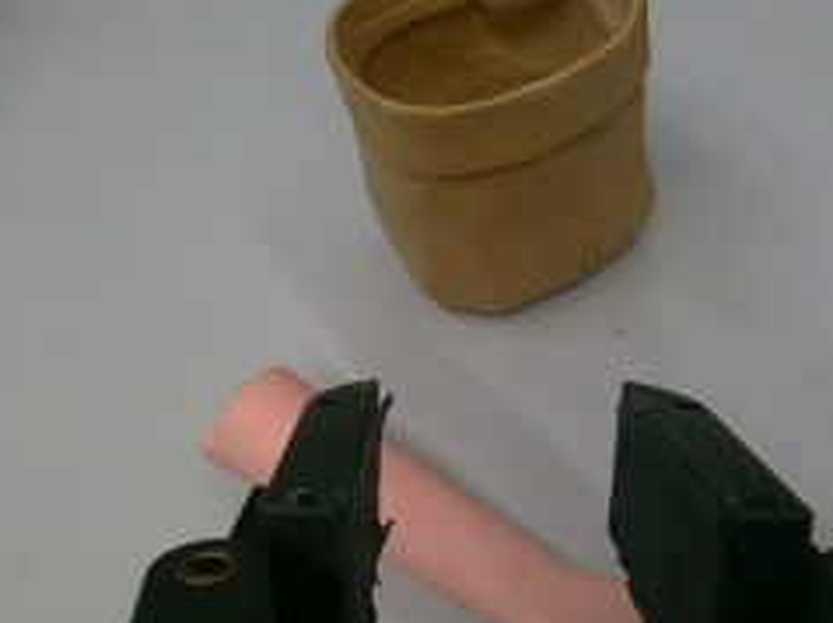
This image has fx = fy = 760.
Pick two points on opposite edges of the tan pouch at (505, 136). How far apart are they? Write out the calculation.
True size ≈ 7.2 cm
Endpoints: (358, 142), (642, 131)
Size in pixels = √((642 - 358)² + (142 - 131)²) = 284 px
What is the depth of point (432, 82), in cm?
21.7
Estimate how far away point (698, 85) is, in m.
0.26
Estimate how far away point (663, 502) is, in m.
0.08
